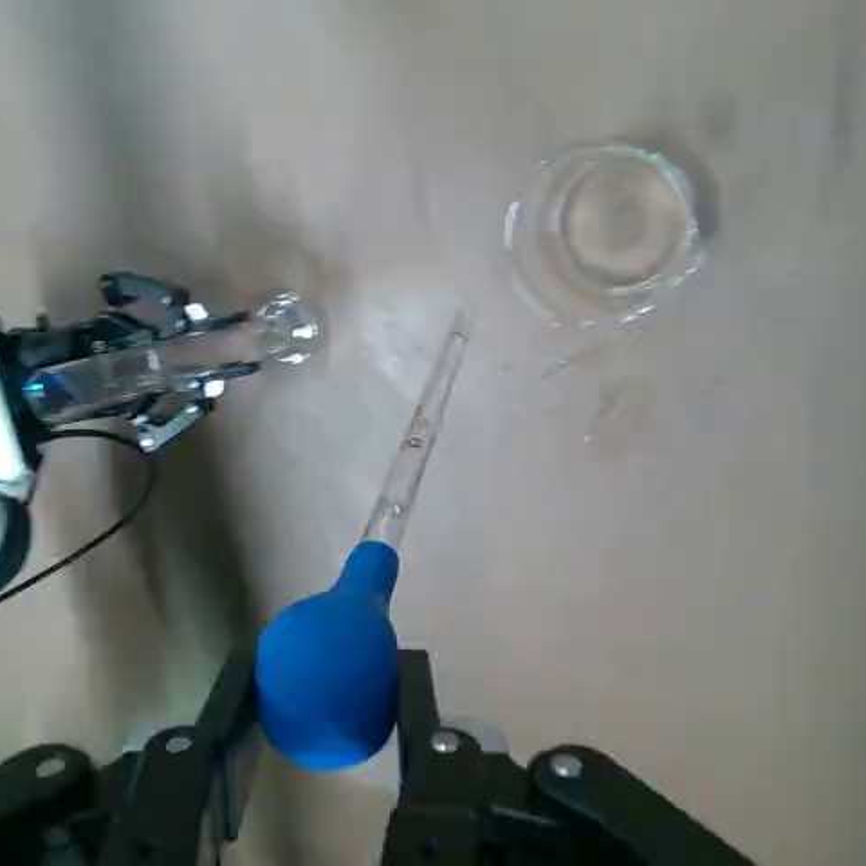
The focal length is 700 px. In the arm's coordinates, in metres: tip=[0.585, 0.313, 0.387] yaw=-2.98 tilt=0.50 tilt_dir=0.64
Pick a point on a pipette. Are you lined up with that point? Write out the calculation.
Pipette: at (334, 670)
Where the gripper would land: (332, 680)
Error right in the picture ≈ 0.010 m
Error up in the picture ≈ 0.017 m
Picture right, in the arm's axes = (cos(yaw), sin(yaw)) = (cos(-2.98), sin(-2.98)) = (-0.987, -0.161)
Picture up, in the arm's axes = (-sin(yaw), cos(yaw)) = (0.161, -0.987)
Move = error right · picture right + error up · picture up = 0.010 · (-0.987, -0.161) + 0.017 · (0.161, -0.987) = (-0.007, -0.018) m
Goal = tip + move = (0.585, 0.313) + (-0.007, -0.018) = (0.578, 0.295) m
Length of the move = √((-0.007)² + (-0.018)²) = 0.019 m
Lined up (within 0.02 m)? 0.019 < 0.02, so yes
